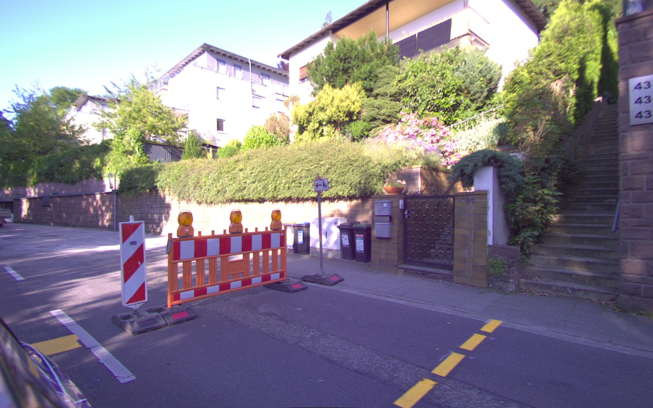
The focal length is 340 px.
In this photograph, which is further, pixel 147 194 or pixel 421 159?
pixel 147 194

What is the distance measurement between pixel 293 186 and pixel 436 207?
162 inches

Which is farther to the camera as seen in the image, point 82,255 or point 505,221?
point 82,255

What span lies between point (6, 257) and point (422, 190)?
12.7 metres

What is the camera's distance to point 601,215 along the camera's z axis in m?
6.34

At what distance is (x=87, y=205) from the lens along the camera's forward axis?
23.2 meters

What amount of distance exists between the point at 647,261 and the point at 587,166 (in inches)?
218

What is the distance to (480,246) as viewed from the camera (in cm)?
586

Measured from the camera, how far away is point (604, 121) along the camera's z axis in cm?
1216

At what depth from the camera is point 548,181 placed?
20.4 feet

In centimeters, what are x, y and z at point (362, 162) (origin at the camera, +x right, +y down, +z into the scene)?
(105, -99, 864)

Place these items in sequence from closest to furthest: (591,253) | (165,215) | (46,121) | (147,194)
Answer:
(591,253), (165,215), (147,194), (46,121)

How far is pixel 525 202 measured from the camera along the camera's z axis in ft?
21.4

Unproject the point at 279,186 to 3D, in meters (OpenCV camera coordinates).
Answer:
(-1.31, -0.49, 10.49)

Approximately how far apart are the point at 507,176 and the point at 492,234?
3.43 ft

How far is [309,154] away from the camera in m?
10.4

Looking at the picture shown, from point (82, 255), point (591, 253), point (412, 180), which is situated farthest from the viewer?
point (82, 255)

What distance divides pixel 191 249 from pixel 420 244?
25.9 ft

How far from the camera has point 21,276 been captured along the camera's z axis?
24.3 ft

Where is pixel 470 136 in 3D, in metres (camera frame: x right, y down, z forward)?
(5.13, -2.20, 11.66)

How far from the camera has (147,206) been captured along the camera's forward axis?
1760 centimetres

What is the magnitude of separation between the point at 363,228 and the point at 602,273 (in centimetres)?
440

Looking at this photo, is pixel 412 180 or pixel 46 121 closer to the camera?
pixel 412 180
